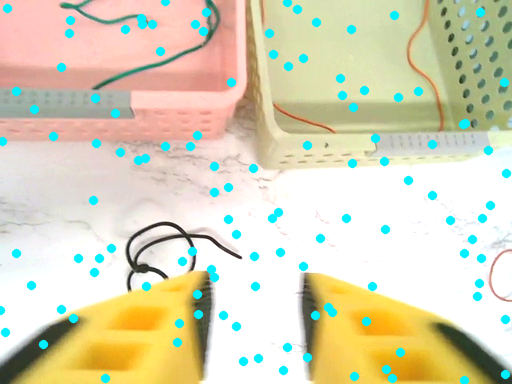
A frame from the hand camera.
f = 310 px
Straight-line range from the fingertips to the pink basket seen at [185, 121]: 15.1 centimetres.
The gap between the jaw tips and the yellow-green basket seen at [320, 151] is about 11.1 centimetres.
